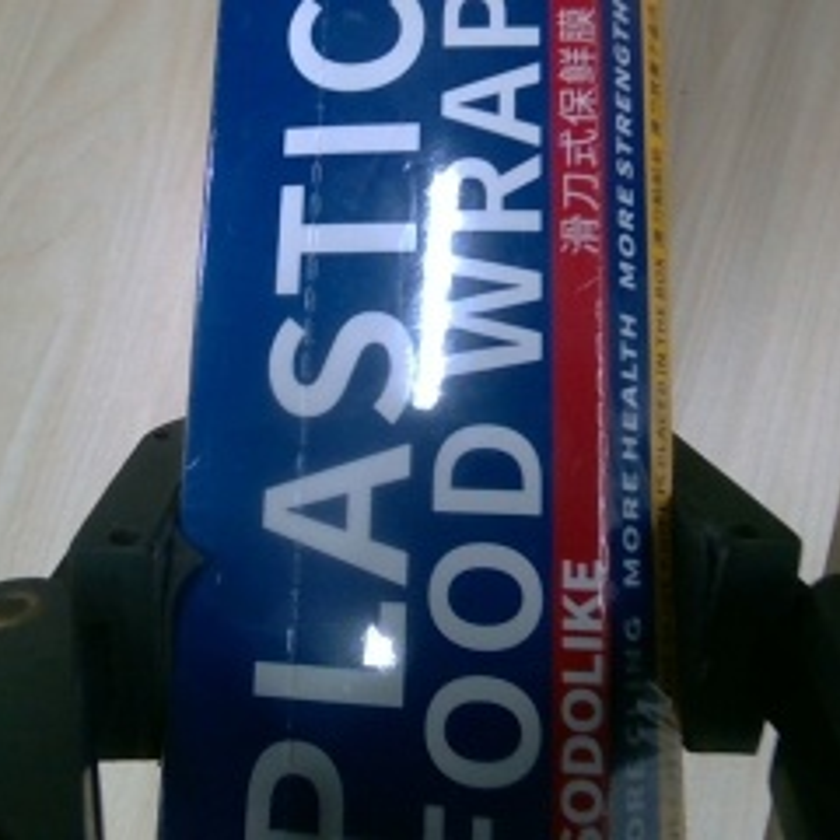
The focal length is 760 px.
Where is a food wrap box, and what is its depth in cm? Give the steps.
Position in the image: (418, 691)
Edges: (190, 420), (666, 420)
Apparent span = 666 − 190 = 476 px
Actual span ≈ 5.1 cm
Depth = focal length × actual span ÷ apparent span = 760 × 5.1 ÷ 476 = 8.1 cm
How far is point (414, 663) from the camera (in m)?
0.08
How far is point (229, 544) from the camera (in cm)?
8.1
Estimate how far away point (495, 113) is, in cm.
8.5
